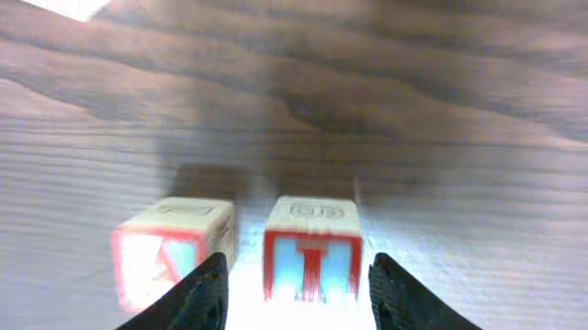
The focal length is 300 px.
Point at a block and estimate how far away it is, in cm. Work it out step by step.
Position in the image: (313, 228)
Edges: (263, 247), (361, 252)
Span in pixels = √((361 − 263)² + (252 − 247)²) = 98 px
Physical span ≈ 2.9 cm
Depth = focal length × physical span ÷ span in pixels = 300 × 2.9 ÷ 98 = 8.9 cm
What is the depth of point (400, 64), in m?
0.104
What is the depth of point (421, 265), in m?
0.118
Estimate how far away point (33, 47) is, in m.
0.115
